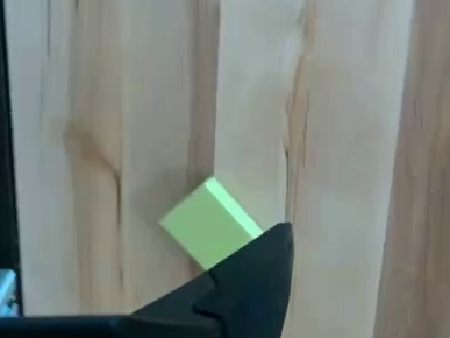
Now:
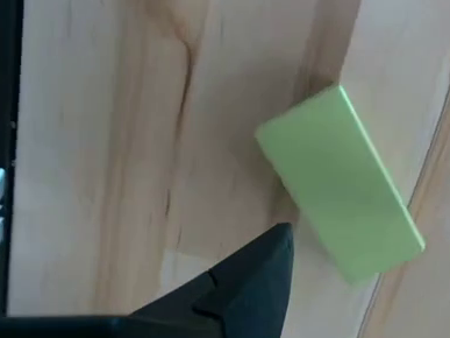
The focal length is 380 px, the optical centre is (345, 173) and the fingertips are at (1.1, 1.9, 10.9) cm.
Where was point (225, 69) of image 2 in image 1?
[140, 180]
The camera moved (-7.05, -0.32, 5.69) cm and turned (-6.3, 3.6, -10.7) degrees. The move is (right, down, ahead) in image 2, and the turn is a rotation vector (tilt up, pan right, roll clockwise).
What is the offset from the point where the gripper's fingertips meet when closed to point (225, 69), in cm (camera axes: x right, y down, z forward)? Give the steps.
Match in image 1: (140, 180)
Lens distortion: small
Without the rotation = (140, 180) rotated by (6.3, -3.6, 10.7) degrees = (112, 95)
Shift in x = 112 - 225 = -113 px
Pixels from centre = 112 - 345 = -233 px
Depth = (focal length · move right - pixels from centre · move ahead) / shift = (380 · (-7.05) - (-233) · 5.69) / (-113) = (-2679 - (-1325.77)) / (-113) = -1353.23 / (-113) = 12.0 cm
Right of the camera = (x - centre x) · depth / focal length = (225 - 345) · 12.0 / 380 = -3.8 cm
Down from the camera = (y - centre y) · depth / focal length = (69 - 173) · 12.0 / 380 = -3.3 cm
Offset = (right, down, depth) - fingertips = (-3.8, -3.3, 12.0) - (1.1, 1.9, 10.9) = (-4.9, -5.2, 1.1) cm
If I closed now, would that point be between the fingertips? no
